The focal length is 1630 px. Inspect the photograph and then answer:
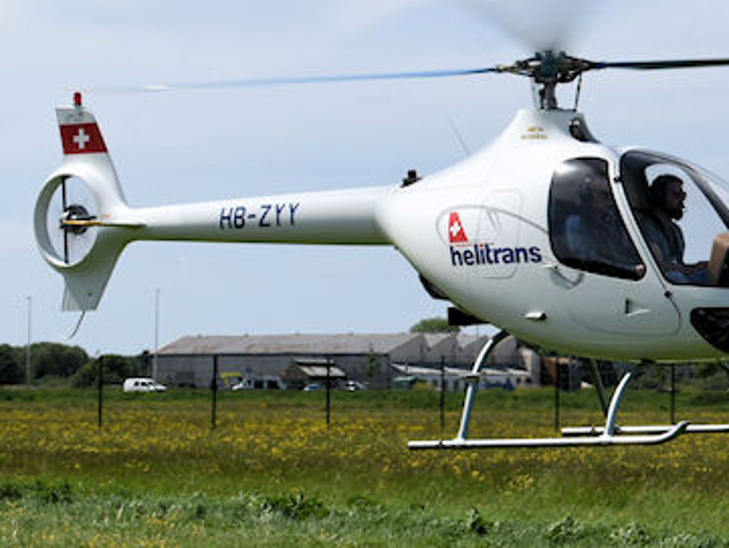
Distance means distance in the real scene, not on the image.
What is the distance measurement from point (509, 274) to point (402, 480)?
15.8 meters

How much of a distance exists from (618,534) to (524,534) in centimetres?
154

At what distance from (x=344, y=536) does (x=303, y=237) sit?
8161mm

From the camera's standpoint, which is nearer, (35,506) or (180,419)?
(35,506)

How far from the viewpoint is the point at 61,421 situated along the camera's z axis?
5714cm

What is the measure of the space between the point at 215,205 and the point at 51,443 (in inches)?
968

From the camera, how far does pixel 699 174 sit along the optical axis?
668 inches

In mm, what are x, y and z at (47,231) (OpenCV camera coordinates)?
(-4702, -637, 24604)

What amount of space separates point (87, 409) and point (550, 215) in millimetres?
51580

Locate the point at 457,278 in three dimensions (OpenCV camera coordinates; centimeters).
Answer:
(106, 5, 1850)

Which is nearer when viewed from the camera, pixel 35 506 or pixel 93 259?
pixel 93 259

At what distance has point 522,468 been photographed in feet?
109

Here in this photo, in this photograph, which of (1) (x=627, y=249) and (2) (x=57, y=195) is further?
(2) (x=57, y=195)

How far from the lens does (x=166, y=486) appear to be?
33.8m

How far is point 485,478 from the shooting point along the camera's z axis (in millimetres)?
32618

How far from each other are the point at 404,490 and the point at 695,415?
86.4ft

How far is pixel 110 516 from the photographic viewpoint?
29.6 metres

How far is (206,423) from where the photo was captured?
56.2 metres

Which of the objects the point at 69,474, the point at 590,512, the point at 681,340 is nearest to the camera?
the point at 681,340

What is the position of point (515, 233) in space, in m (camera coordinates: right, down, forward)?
(1.65, -0.44, 17.70)

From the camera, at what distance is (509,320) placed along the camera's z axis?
59.4 ft

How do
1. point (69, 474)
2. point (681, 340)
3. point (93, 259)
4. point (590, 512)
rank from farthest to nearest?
1. point (69, 474)
2. point (590, 512)
3. point (93, 259)
4. point (681, 340)

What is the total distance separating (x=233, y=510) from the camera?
30089mm
